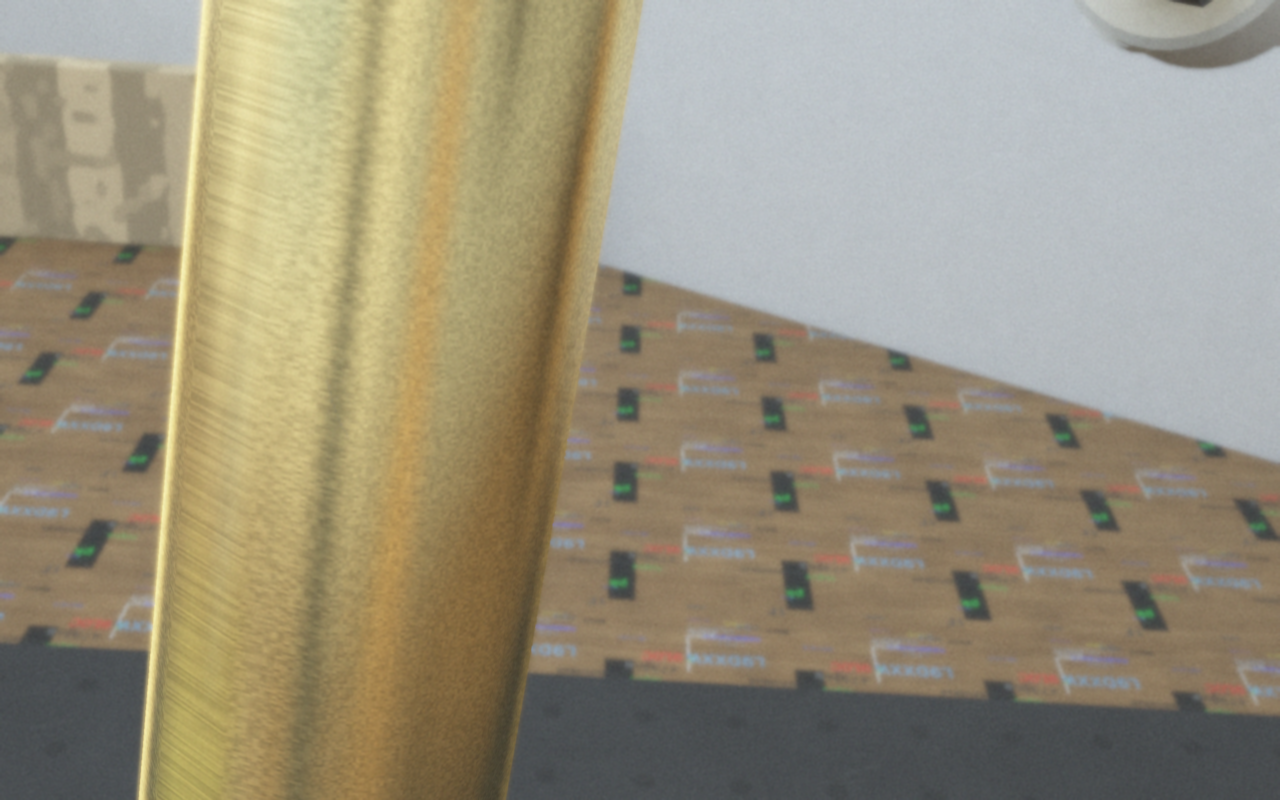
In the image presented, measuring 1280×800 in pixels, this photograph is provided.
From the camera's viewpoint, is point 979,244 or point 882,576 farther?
point 979,244

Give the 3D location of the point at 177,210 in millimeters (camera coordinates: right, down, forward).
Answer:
(-886, -363, 2897)

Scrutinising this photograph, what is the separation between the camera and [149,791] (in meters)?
0.183

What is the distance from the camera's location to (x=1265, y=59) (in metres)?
2.242

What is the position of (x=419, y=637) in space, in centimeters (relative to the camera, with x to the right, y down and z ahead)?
(-2.4, 2.6, 16.4)

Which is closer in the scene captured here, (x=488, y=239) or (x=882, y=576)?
(x=488, y=239)

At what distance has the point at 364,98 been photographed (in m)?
0.144

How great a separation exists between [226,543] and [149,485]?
2147 mm

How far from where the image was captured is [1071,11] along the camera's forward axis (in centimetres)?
235.5

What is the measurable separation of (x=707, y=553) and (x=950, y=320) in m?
0.782

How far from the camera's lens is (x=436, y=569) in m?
0.162

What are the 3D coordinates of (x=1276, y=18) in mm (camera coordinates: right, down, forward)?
(186, -111, 442)

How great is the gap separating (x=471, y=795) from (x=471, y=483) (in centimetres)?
4.2

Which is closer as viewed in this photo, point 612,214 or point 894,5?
point 894,5

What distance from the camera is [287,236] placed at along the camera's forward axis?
0.490 feet

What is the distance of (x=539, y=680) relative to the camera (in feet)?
2.460

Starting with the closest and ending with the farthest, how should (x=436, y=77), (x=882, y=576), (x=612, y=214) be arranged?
(x=436, y=77)
(x=882, y=576)
(x=612, y=214)

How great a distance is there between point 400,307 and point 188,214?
0.030 metres

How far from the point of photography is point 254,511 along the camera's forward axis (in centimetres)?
15.9

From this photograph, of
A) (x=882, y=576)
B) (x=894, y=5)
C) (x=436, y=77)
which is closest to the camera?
(x=436, y=77)

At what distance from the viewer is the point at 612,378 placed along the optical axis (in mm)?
2581

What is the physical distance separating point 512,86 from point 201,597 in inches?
2.62
